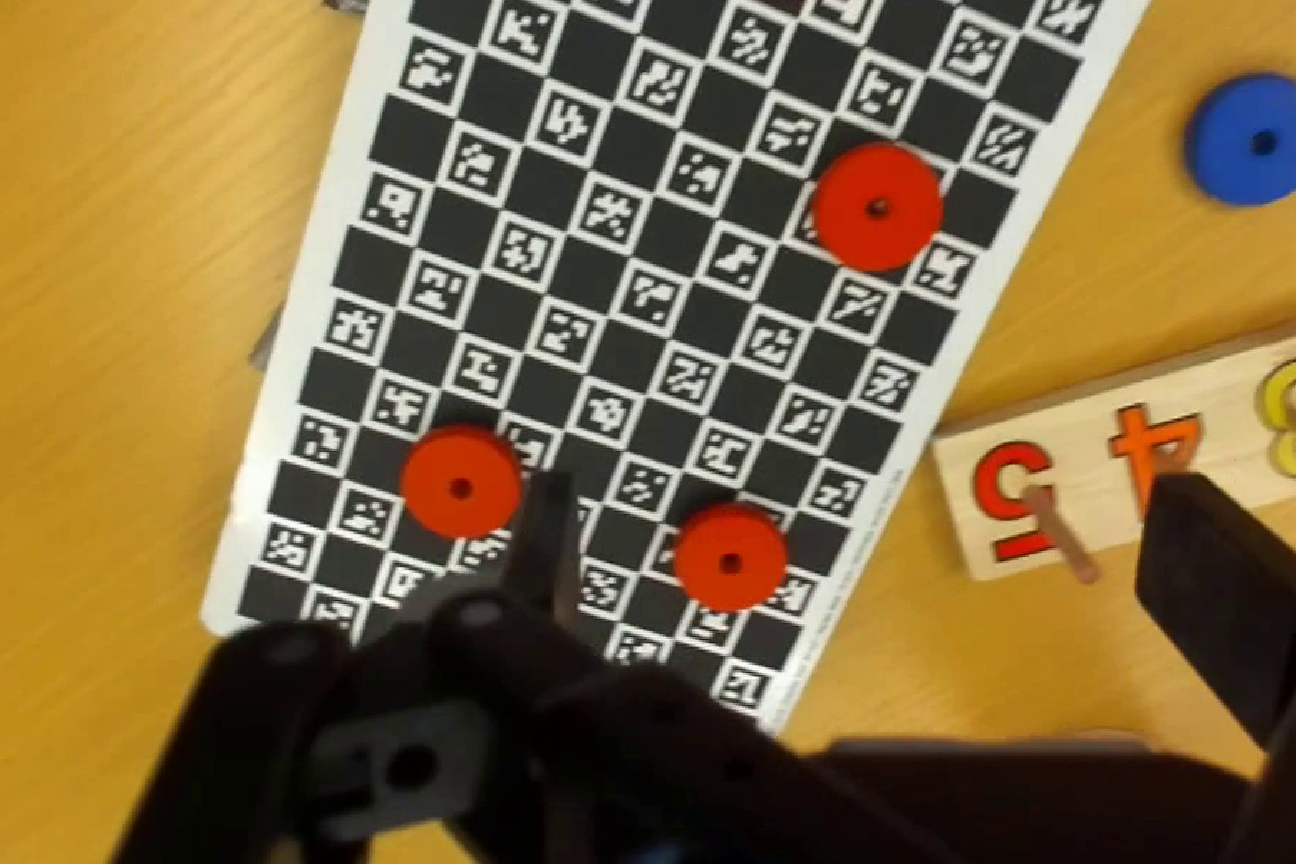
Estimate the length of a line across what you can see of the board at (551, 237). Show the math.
True span ≈ 20.1 cm
Endpoints: (322, 172), (967, 357)
Span in the image = √((967 - 322)² + (357 - 172)²) = 671 px
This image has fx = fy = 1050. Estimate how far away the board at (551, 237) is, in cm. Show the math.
Distance = focal length · true span / span in the image = 1050 · 20.1 / 671 = 31.5 cm
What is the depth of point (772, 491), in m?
0.340
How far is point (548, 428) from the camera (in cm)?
33.0
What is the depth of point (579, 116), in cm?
29.8
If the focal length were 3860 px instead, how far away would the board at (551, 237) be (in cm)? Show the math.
Distance = focal length · true span / span in the image = 3860 · 20.1 / 671 = 115.6 cm
